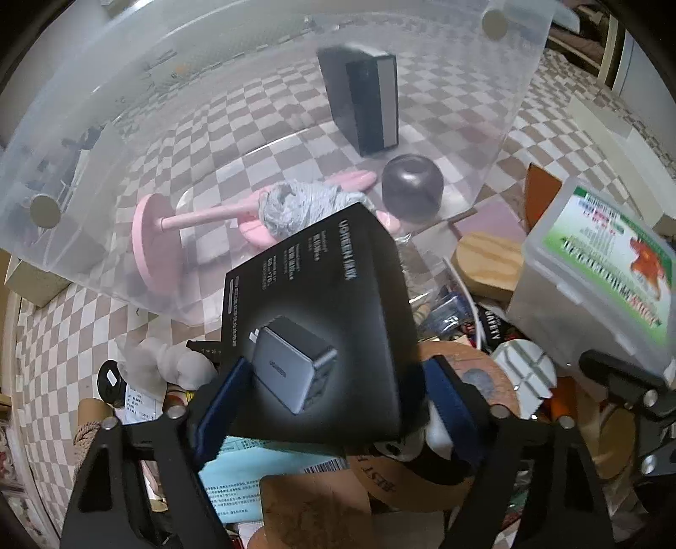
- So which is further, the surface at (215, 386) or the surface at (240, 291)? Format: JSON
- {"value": "surface at (240, 291)"}
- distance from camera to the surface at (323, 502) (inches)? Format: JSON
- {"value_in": 4.2}
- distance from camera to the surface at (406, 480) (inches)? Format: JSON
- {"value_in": 3.7}
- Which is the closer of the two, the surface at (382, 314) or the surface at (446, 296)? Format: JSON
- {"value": "surface at (382, 314)"}
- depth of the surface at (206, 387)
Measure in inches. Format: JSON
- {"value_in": 3.3}
